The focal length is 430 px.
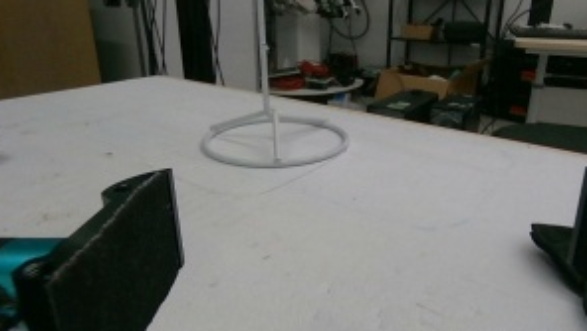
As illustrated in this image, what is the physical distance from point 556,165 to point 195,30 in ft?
3.933

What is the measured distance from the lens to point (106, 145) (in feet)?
1.366

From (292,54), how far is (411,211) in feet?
9.980

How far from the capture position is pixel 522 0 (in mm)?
2680

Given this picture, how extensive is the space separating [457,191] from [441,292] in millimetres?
120

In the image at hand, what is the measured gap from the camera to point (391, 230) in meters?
0.258

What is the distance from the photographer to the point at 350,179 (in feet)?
1.086

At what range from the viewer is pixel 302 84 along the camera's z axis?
3.000 metres

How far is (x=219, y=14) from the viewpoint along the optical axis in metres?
1.940

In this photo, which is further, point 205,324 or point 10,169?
point 10,169

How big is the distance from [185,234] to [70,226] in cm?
7.4

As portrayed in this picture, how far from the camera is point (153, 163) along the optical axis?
14.64 inches

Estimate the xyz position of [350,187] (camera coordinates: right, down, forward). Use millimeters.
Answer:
(42, 16, 318)

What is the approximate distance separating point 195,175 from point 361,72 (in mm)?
3067

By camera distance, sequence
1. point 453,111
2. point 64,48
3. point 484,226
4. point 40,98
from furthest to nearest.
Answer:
point 64,48 → point 453,111 → point 40,98 → point 484,226

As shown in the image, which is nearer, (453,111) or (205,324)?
(205,324)

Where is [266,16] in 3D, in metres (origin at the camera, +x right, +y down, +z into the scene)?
(-0.178, -1.018, 2.985)

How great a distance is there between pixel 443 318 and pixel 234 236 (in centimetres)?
12.6

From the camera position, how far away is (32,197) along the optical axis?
1.039 feet

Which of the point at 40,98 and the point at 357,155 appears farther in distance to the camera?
the point at 40,98

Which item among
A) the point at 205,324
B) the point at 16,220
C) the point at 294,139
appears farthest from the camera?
the point at 294,139

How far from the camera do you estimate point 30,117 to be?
515 millimetres

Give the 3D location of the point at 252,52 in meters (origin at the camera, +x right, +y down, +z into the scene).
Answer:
(-0.197, -0.560, 2.169)
